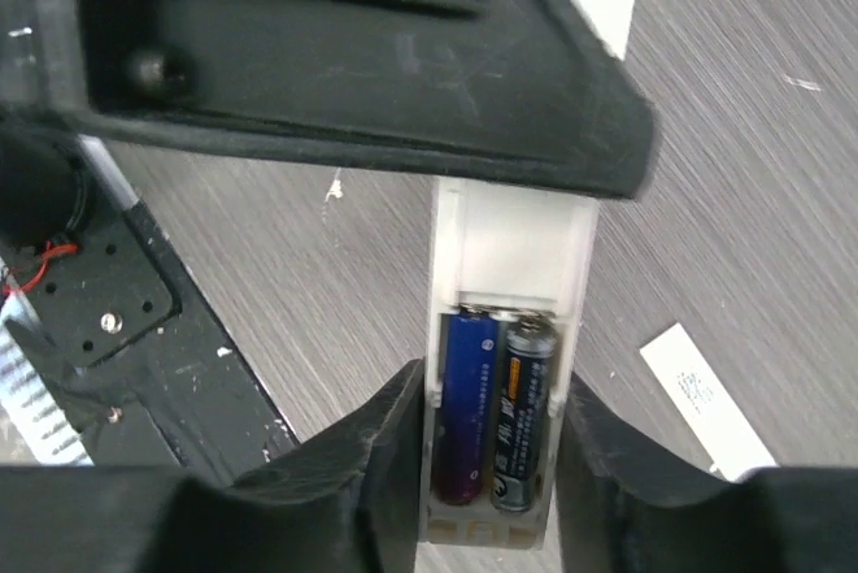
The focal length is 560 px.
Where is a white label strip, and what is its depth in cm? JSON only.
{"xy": [708, 404], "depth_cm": 32.5}
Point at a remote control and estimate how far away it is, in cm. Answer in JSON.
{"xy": [513, 239], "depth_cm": 10.4}
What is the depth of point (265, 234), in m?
0.332
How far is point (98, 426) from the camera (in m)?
0.321
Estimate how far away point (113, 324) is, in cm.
32.0
